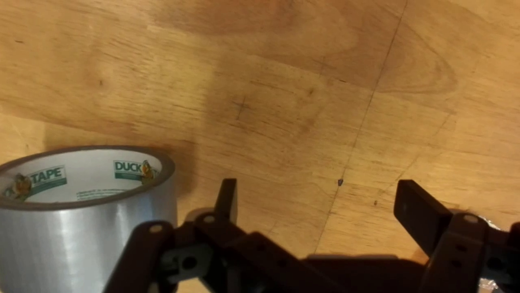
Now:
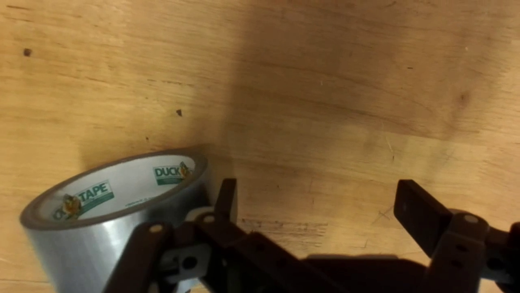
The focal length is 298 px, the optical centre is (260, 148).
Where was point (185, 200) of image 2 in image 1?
moved
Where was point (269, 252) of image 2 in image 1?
on the gripper
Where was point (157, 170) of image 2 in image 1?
moved
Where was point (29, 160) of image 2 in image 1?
out of view
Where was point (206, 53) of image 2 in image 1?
out of view
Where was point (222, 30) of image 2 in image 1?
out of view
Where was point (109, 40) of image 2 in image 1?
out of view
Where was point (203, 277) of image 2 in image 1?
on the gripper
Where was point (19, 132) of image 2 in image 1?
out of view
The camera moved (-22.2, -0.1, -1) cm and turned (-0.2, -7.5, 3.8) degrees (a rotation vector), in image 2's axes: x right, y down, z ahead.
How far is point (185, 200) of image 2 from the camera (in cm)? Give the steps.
Match in image 1: it moved, so can't triangulate
Estimated depth ≈ 14.2 cm
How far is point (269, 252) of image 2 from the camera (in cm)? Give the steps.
Match in image 1: it moves with the camera, so can't triangulate
Estimated depth ≈ 8.9 cm
